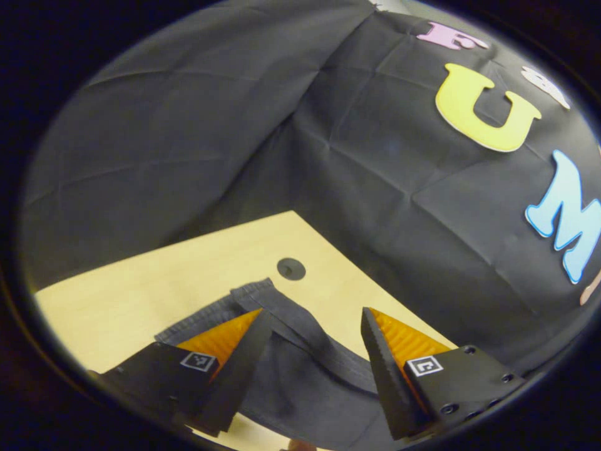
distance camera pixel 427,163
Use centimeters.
44.4 cm
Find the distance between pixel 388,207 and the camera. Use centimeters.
54.1 cm
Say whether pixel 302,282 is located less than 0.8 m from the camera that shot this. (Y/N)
Y
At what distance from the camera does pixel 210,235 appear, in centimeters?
39.1 cm
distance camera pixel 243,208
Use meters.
1.074 m
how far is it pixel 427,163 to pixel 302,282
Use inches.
18.6 in
